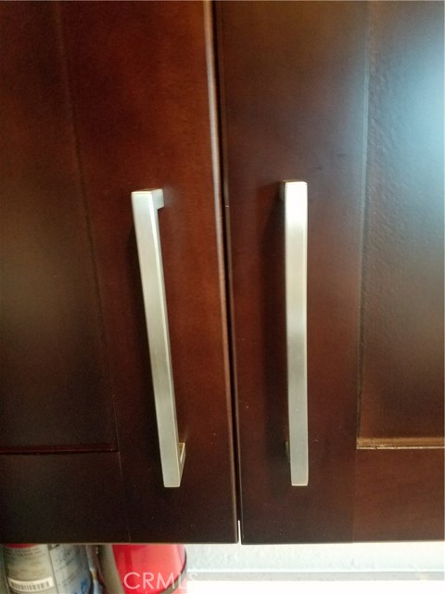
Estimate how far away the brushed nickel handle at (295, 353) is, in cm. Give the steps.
Opposite edges: (295, 180), (293, 485)
True size ≈ 16.9 cm
Size in pixels = sqrt((295 - 293)^2 + (485 - 180)^2) = 305 px
Focal length ≈ 450 px
Distance = focal length * true size / size in pixels = 450 * 16.9 / 305 = 24.9 cm
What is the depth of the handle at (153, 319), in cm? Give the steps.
Opposite edges: (146, 190), (170, 488)
True size ≈ 16.9 cm
Size in pixels = sqrt((170 - 146)^2 + (488 - 190)^2) = 299 px
Distance = focal length * true size / size in pixels = 450 * 16.9 / 299 = 25.4 cm
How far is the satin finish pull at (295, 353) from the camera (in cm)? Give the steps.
Opposite edges: (295, 180), (293, 485)
True size ≈ 16.9 cm
Size in pixels = sqrt((295 - 293)^2 + (485 - 180)^2) = 305 px
Distance = focal length * true size / size in pixels = 450 * 16.9 / 305 = 24.9 cm
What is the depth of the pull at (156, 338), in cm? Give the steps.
Opposite edges: (147, 190), (171, 488)
True size ≈ 16.9 cm
Size in pixels = sqrt((171 - 147)^2 + (488 - 190)^2) = 299 px
Distance = focal length * true size / size in pixels = 450 * 16.9 / 299 = 25.4 cm
